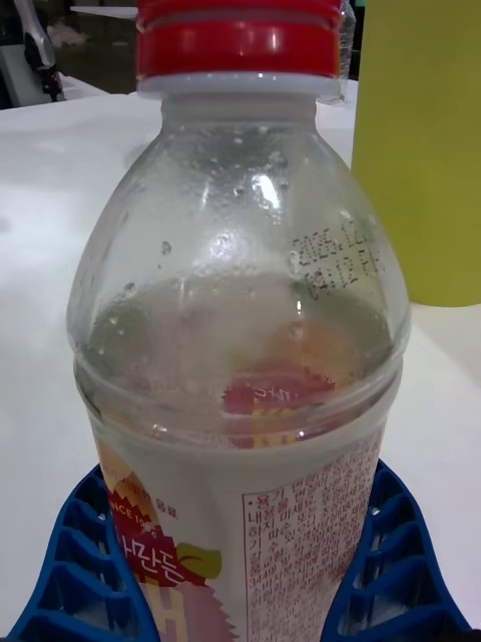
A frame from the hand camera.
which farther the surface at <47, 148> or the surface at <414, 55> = surface at <47, 148>
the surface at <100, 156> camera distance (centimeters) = 63
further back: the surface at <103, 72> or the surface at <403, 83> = surface at <103, 72>
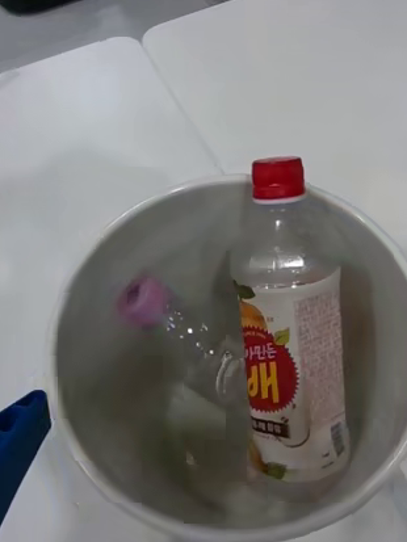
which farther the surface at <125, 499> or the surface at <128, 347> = surface at <128, 347>
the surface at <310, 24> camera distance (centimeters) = 75
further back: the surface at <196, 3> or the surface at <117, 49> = surface at <196, 3>
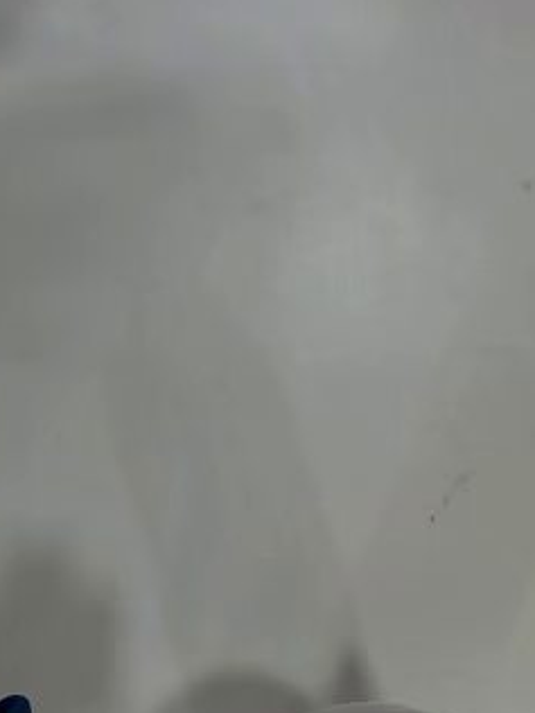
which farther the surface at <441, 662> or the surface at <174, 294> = surface at <174, 294>
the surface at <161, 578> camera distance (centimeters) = 33
